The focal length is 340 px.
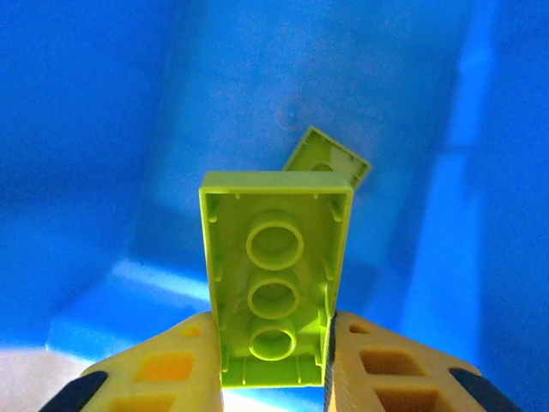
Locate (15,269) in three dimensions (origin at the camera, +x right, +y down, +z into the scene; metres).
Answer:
(-0.077, 0.019, 0.101)

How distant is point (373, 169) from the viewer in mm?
158

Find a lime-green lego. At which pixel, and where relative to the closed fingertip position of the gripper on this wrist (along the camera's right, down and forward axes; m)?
(274,283), offset (0.000, -0.016, -0.006)

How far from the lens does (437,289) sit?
11.7cm

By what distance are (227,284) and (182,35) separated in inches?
4.94

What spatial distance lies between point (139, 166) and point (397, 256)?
12.8 centimetres

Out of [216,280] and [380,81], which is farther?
[380,81]

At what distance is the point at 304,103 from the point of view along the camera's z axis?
0.513 ft

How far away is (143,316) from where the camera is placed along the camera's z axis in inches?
5.43

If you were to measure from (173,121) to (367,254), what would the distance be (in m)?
0.11

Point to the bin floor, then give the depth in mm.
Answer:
(129, 129), 142 mm

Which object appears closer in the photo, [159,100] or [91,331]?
[91,331]

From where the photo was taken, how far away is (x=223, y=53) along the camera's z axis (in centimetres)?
15.6

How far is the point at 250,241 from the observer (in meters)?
0.08

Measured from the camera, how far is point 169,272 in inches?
6.77

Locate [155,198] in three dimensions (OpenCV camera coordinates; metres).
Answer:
(-0.057, -0.004, 0.168)

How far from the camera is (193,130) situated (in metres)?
0.16

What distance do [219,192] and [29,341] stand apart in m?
0.10

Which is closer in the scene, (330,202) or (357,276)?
(330,202)
